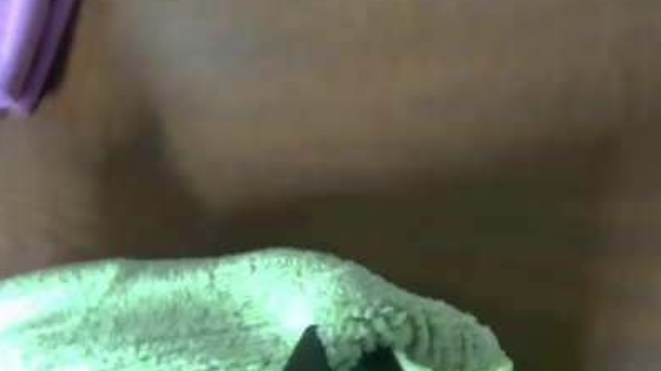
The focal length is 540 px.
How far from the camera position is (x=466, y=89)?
25.1cm

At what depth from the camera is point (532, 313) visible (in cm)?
21.6

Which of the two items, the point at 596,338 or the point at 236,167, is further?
the point at 236,167

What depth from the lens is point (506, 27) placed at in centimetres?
24.7

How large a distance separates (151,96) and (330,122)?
0.505 feet

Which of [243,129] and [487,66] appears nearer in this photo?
[487,66]

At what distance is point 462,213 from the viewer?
0.240m

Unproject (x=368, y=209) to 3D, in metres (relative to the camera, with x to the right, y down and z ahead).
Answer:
(0.019, 0.012, 0.265)

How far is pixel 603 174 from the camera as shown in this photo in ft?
0.697

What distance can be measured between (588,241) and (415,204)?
0.246ft

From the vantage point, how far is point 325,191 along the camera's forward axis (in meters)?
0.281

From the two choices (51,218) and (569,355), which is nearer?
(569,355)

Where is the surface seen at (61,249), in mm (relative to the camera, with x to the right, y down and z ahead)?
(-193, 46, 391)

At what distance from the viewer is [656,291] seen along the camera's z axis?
195 millimetres

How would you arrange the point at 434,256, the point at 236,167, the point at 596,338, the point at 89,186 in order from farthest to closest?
the point at 89,186 → the point at 236,167 → the point at 434,256 → the point at 596,338

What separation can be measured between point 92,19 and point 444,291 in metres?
0.366

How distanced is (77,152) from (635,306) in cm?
37.3

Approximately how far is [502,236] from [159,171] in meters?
0.224

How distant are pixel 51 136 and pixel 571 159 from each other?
386 mm

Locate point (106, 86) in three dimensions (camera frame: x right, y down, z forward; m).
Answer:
(-0.169, -0.075, 0.407)

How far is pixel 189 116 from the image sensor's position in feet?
1.144

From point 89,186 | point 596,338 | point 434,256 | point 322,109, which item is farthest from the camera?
point 89,186

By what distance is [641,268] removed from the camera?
19.9cm
